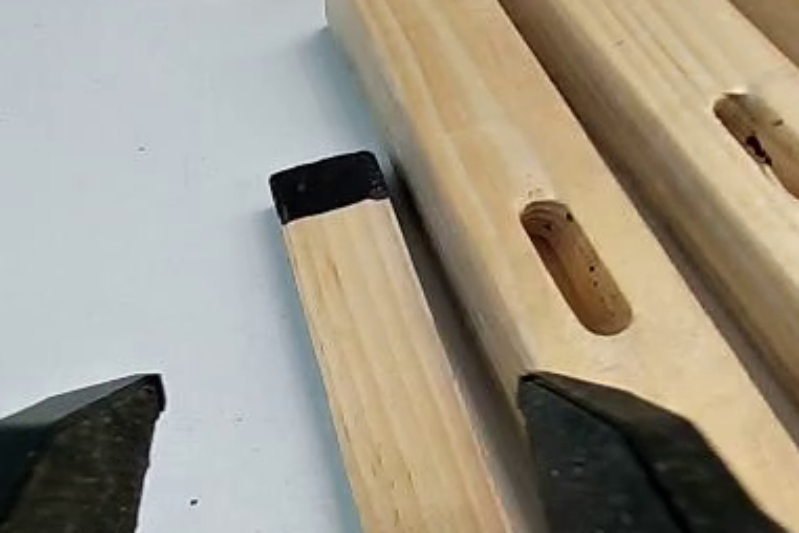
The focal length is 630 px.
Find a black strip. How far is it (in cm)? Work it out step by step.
Pixel: (340, 181)
Edges: (273, 199), (381, 172)
Size in pixels = √((381 - 273)² + (199 - 172)²) = 111 px
True size ≈ 2.5 cm
Distance = focal length × true size / size in pixels = 630 × 2.5 / 111 = 14.2 cm
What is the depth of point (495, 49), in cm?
15.2
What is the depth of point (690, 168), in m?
0.128
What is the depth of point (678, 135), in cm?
13.1
